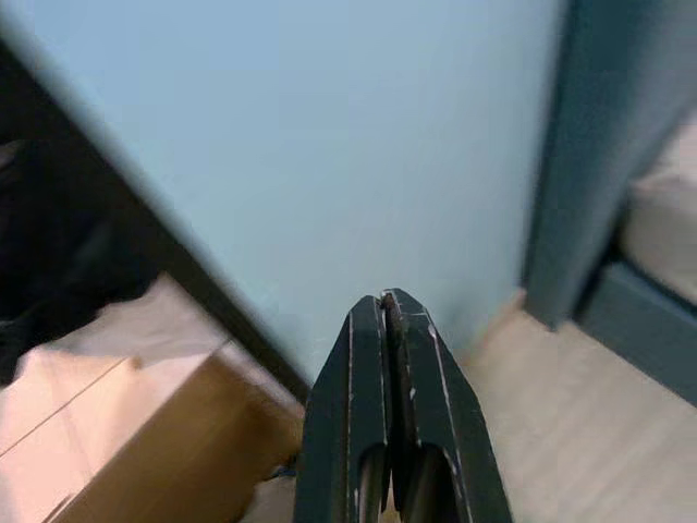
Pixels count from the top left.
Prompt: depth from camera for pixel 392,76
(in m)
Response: Depth: 0.328 m.

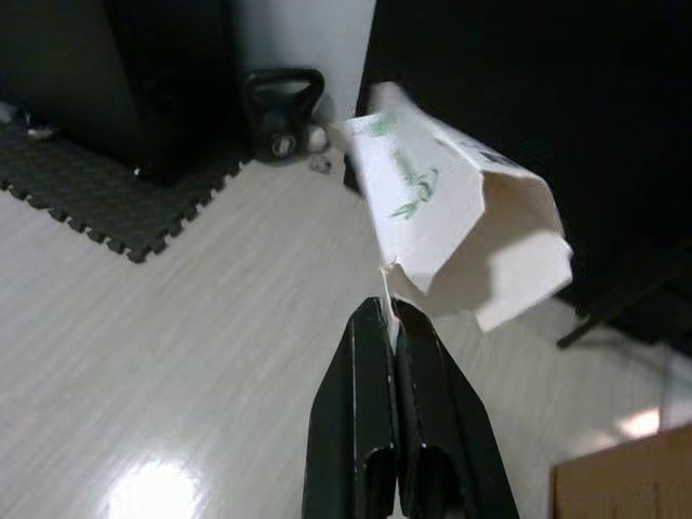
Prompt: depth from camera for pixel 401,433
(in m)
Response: Depth: 0.070 m.

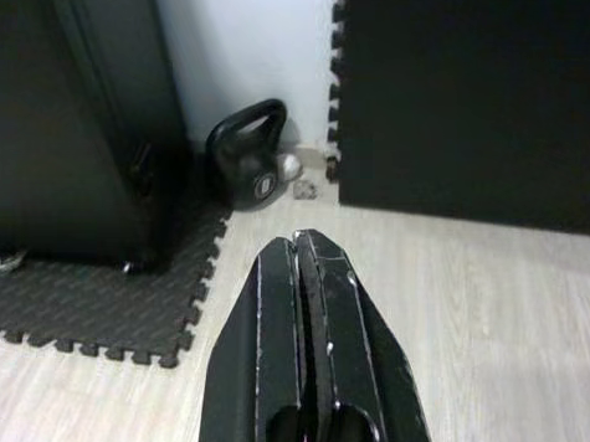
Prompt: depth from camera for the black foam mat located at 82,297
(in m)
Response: Depth: 1.029 m.

